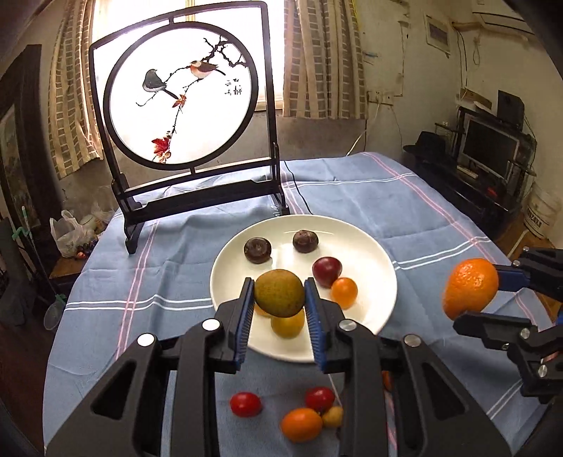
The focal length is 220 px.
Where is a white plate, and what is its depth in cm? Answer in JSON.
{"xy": [364, 259], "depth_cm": 31.8}
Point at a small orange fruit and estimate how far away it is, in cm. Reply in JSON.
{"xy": [345, 289], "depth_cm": 24.9}
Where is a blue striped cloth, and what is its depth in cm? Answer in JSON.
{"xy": [155, 289], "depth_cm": 29.2}
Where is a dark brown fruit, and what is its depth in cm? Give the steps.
Location: (257, 248)
Edges: (244, 250), (271, 250)
Size in the image = 271 − 244 = 27 px
True size ≈ 4.2 cm
Distance = focal length × true size ÷ size in the image = 220 × 4.2 ÷ 27 = 34.2 cm
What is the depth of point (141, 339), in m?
0.062
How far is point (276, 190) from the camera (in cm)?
45.1
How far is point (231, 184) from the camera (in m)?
0.442
